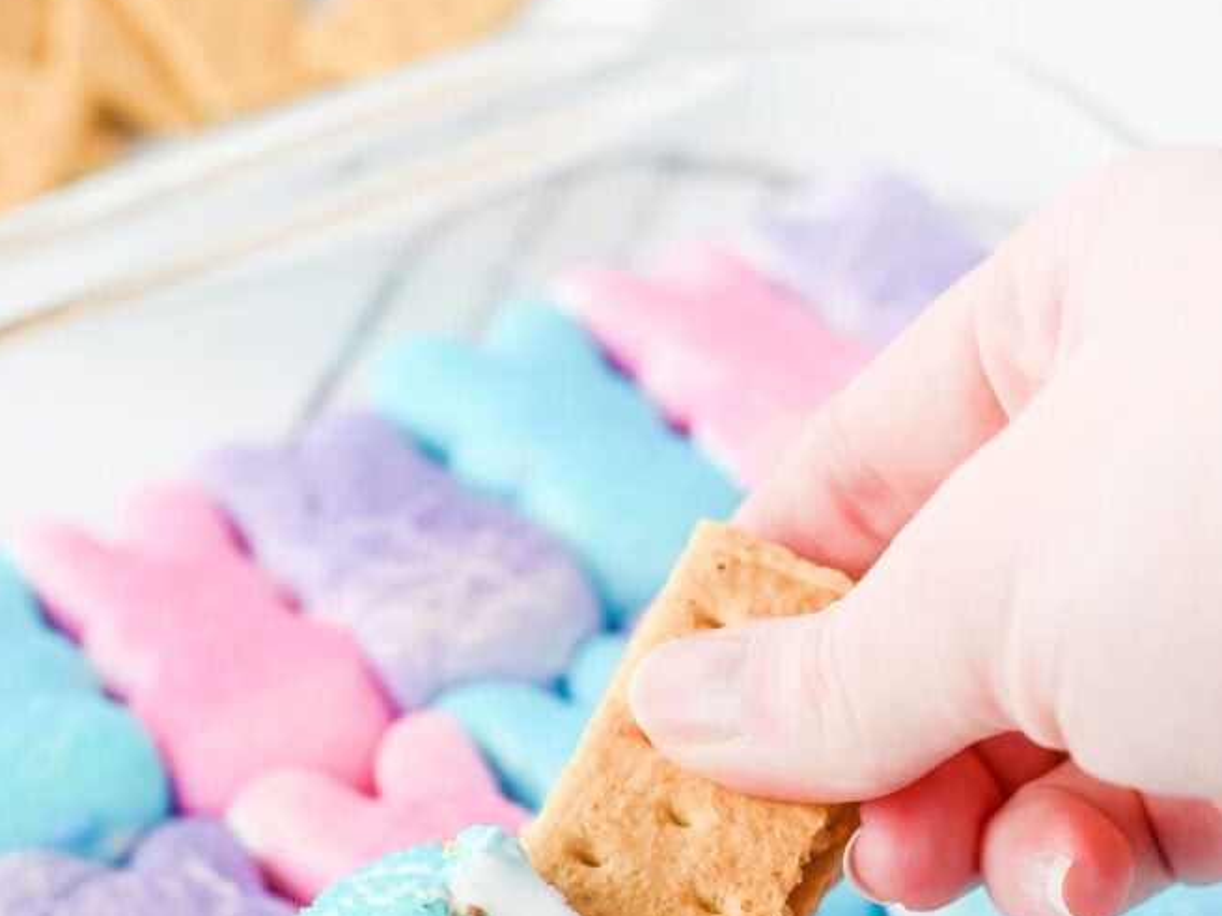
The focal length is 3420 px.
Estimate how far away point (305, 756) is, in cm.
47.2
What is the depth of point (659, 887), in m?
0.38
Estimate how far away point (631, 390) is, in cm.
53.2
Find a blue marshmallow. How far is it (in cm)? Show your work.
Position in the image: (556, 444)
Edge pixels: (390, 342), (687, 534)
Size in pixels = sqrt((687 - 390)**2 + (534 - 342)**2) = 354 px
True size ~ 5.3 cm
Distance = focal length * true size / size in pixels = 3420 * 5.3 / 354 = 51.2 cm
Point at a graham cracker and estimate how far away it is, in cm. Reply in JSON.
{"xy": [685, 821], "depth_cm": 38.2}
